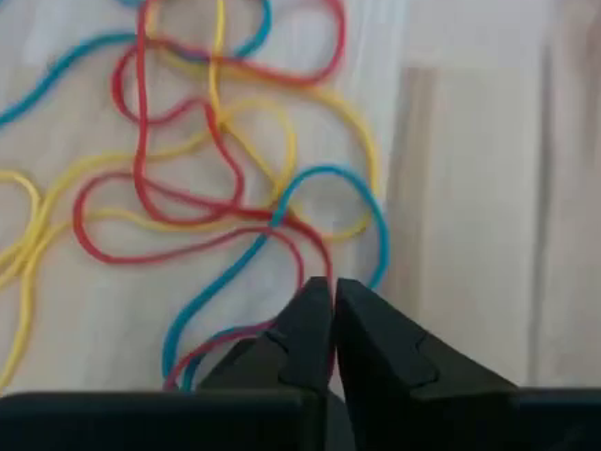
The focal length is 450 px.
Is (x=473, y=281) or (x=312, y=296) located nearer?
(x=312, y=296)

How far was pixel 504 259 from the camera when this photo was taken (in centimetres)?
12.8

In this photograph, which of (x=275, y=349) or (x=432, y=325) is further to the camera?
(x=432, y=325)

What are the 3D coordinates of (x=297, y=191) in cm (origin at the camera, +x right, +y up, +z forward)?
(-0.1, 1.0, 13.7)

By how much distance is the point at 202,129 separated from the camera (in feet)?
0.471

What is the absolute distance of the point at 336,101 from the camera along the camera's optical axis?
14.2 cm

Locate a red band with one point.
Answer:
[183,186]

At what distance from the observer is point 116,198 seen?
14.1cm

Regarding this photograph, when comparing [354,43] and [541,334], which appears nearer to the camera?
[541,334]

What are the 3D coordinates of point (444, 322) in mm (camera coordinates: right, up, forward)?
(40, -27, 126)

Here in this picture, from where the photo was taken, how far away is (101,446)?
3.5 cm

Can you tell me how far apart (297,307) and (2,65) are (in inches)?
5.64

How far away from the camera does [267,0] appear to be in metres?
0.151

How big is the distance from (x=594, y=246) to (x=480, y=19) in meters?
0.079

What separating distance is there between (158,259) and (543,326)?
11.2 cm

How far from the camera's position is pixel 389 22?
0.147 metres

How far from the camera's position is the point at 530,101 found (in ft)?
0.451

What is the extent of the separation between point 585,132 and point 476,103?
0.033m
